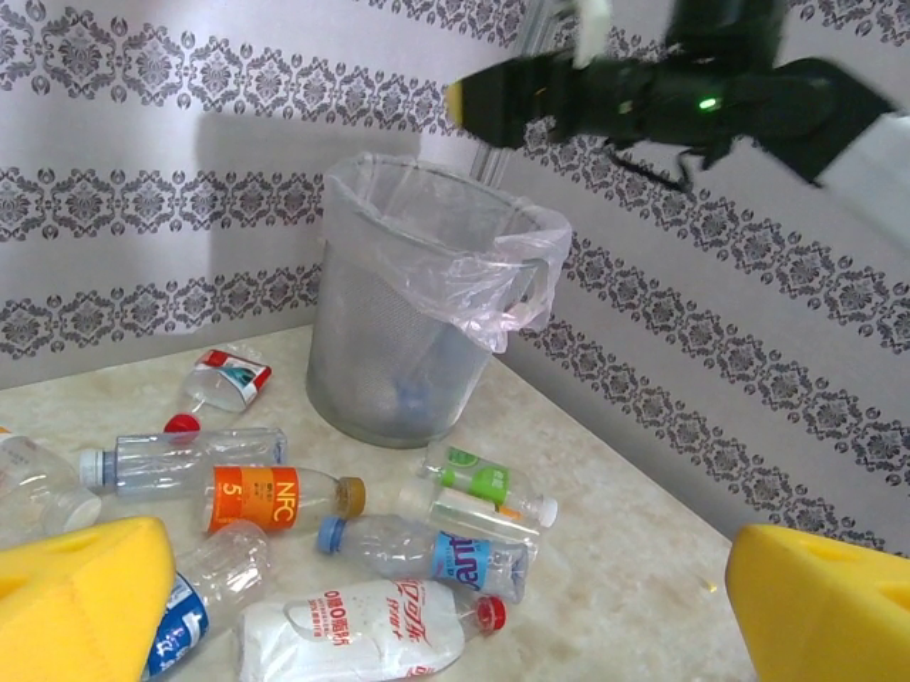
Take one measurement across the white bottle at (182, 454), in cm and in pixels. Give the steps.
Physical size ≈ 5.9 cm
Edge pixels: (181, 432), (185, 494)
Size in the image = √((185 - 181)² + (494 - 432)²) = 62 px
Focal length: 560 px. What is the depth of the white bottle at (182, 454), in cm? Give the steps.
Distance = focal length · physical size / size in the image = 560 · 5.9 / 62 = 53.3 cm
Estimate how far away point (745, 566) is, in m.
0.09
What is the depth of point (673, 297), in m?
0.77
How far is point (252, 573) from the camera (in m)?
0.45
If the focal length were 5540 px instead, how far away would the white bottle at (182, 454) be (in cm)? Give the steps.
Distance = focal length · physical size / size in the image = 5540 · 5.9 / 62 = 527.2 cm
